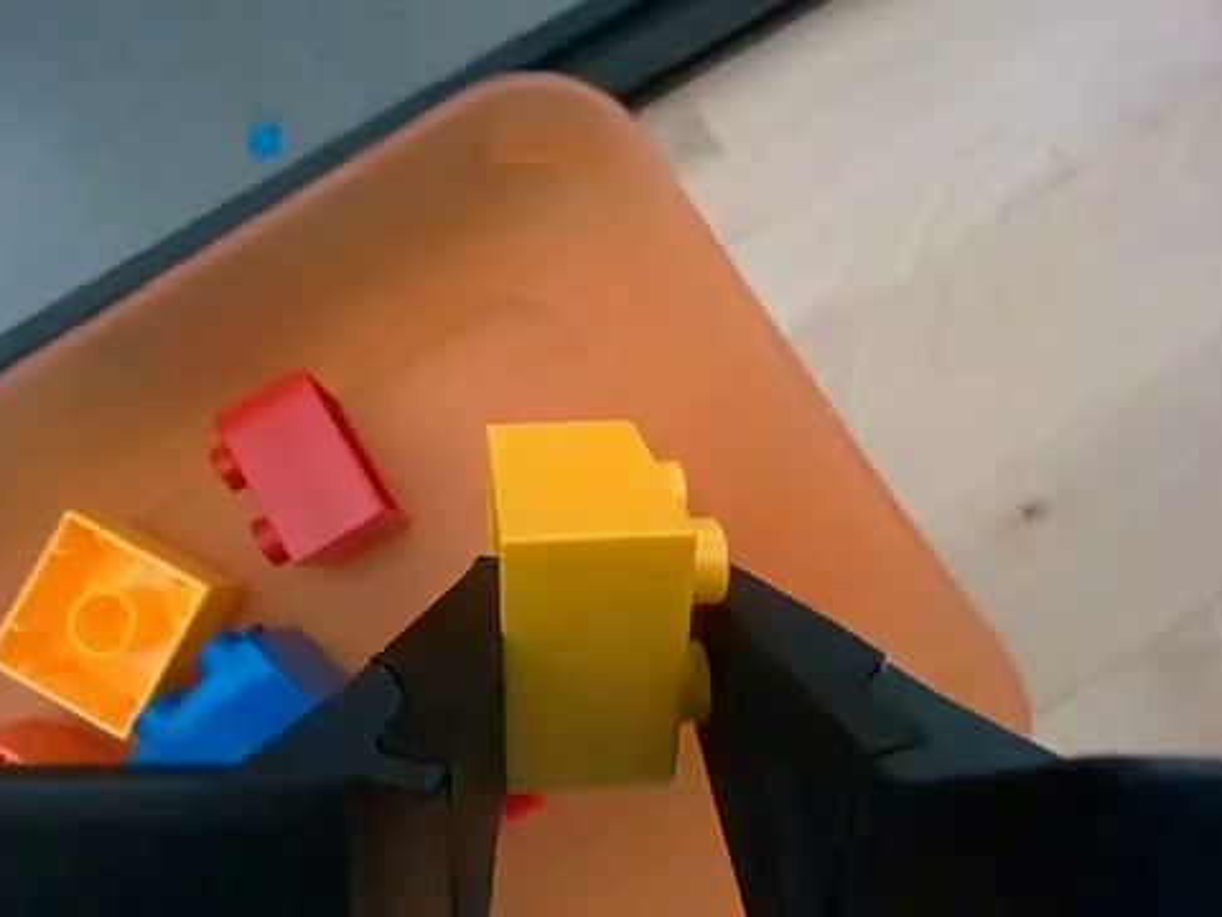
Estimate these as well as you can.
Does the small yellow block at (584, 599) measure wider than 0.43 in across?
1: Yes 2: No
1
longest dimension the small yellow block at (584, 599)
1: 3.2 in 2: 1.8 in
2
